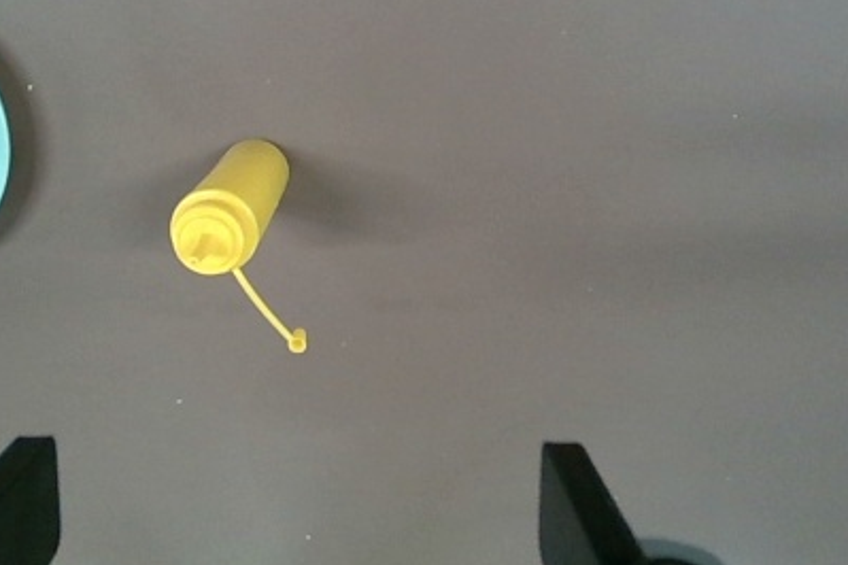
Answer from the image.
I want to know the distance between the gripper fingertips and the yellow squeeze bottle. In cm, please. 27.3 centimetres
